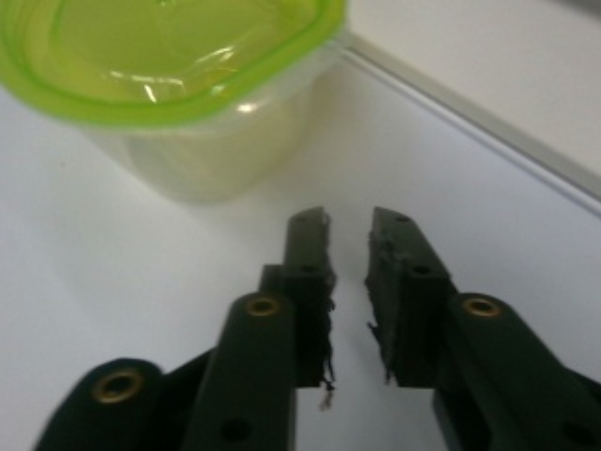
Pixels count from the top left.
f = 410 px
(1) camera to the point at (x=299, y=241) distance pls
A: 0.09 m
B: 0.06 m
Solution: A
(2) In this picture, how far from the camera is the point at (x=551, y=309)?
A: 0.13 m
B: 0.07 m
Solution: A
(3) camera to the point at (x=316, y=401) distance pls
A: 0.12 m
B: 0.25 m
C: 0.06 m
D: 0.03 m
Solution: A
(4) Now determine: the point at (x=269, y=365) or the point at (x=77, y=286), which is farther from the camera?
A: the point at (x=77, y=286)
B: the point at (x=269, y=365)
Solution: A
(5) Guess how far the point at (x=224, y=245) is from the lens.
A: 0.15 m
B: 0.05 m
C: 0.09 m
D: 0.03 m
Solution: A
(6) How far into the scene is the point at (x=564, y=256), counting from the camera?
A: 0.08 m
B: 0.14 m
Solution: B
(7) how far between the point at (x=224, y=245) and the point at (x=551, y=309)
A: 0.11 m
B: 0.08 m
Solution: A
